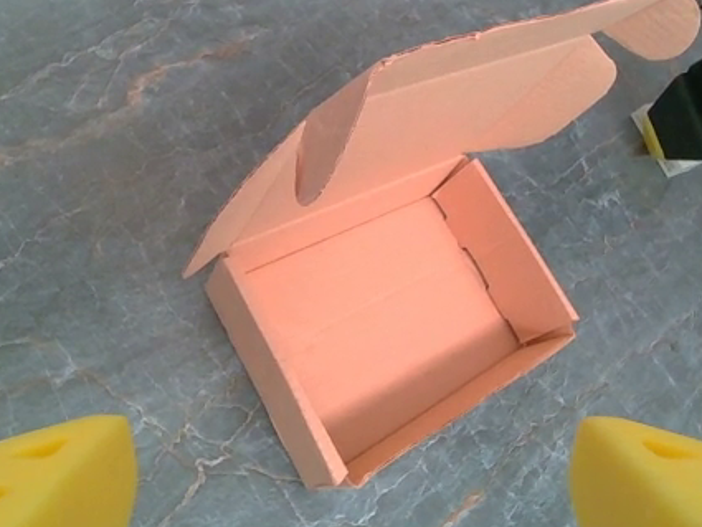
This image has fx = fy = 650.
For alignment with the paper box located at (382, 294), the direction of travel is right.
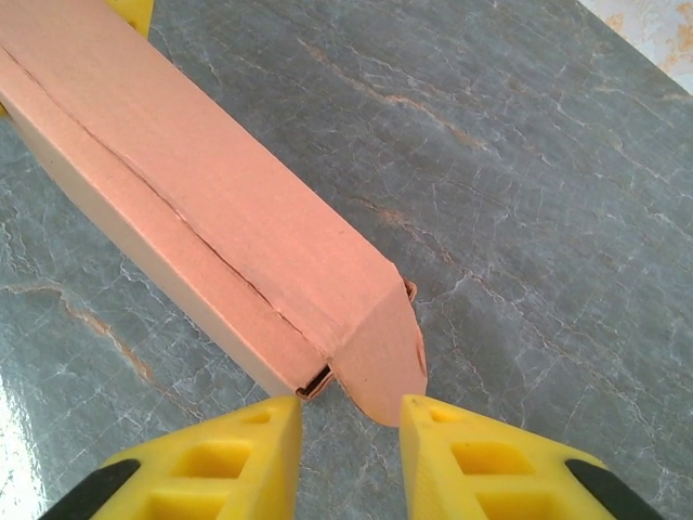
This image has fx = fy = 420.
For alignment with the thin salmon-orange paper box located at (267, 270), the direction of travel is left.
